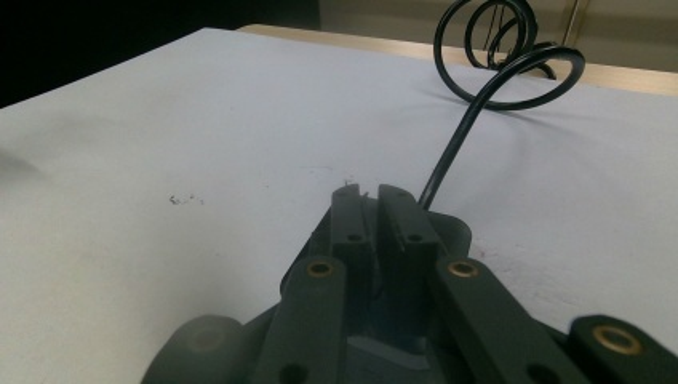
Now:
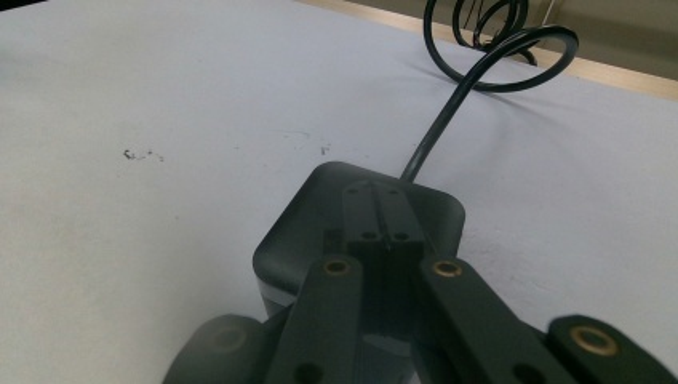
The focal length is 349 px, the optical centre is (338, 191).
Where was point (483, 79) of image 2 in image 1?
[496, 99]
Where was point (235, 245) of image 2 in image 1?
[269, 277]
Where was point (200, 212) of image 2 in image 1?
[237, 248]
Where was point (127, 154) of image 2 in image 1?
[172, 200]
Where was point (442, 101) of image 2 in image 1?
[455, 125]
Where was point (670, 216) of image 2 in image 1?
out of view
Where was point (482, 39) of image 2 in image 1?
[496, 58]
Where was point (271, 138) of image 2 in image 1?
[297, 175]
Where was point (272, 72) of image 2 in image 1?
[296, 113]
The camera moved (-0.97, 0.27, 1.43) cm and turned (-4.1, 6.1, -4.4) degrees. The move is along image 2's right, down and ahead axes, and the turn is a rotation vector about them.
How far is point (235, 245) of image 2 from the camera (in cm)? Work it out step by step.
Match in image 1: (269, 277)
Lens distortion: small
Without the rotation = (269, 277) rotated by (4.1, -6.1, 4.4) degrees = (225, 246)
Shift in x = 225 − 235 = -10 px
Pixels from centre = 225 − 338 = -113 px
Depth = (focal length × move right − pixels from centre × move ahead) ÷ shift = (349 × (-0.97) − (-113) × 1.43) ÷ (-10) = (-338.53 − (-161.59)) ÷ (-10) = -176.94 ÷ (-10) = 17.7 cm
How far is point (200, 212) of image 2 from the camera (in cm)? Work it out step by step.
Match in image 1: (237, 248)
Lens distortion: small
Without the rotation = (237, 248) rotated by (4.1, -6.1, 4.4) degrees = (193, 215)
Shift in x = 193 − 200 = -7 px, too small to triangulate
Depth ≈ 19.6 cm
